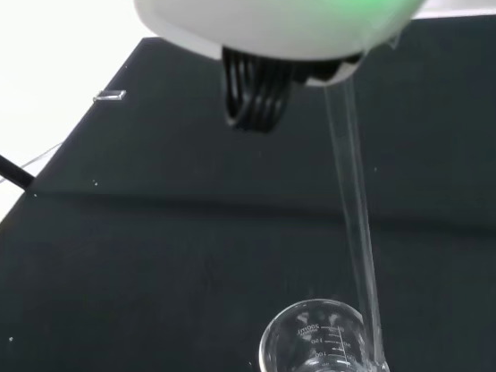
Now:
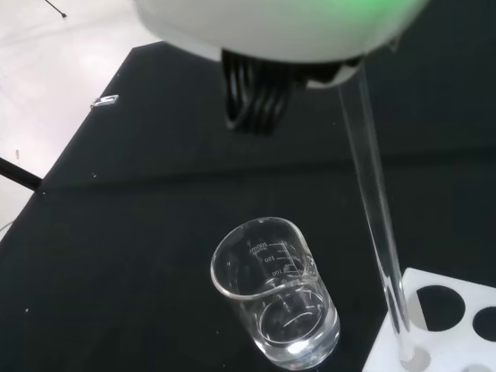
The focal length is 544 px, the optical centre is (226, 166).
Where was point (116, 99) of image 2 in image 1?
[123, 95]
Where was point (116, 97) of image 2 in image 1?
[123, 92]
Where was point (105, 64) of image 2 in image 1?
[92, 35]
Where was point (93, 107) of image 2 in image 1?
[96, 101]
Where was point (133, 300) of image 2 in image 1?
[137, 348]
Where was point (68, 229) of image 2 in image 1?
[62, 245]
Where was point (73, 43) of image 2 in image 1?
[60, 6]
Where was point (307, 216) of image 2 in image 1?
[346, 277]
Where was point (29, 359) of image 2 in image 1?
out of view
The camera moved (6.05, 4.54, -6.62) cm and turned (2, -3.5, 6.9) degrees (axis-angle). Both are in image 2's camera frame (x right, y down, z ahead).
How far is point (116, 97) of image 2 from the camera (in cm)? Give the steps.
Match in image 1: (123, 92)
Lens distortion: small
With the camera's turn undone = (123, 92) rotated by (-2, 3.5, -6.9) degrees = (150, 123)
Shift in x = 150 − 116 = 34 px
Pixels from centre = 150 − 226 = -76 px
Depth = (focal length × move right − pixels from centre × move ahead) ÷ shift = (544 × 6.05 − (-76) × (-6.62)) ÷ 34 = (3291.2 − 503.12) ÷ 34 = 2788.08 ÷ 34 = 82.0 cm
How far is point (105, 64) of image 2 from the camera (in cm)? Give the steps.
Match in image 1: (92, 35)
Lens distortion: small
With the camera's turn undone = (92, 35) rotated by (-2, 3.5, -6.9) degrees = (114, 71)
Shift in x = 114 − 105 = 9 px, too small to triangulate
Depth ≈ 274.8 cm
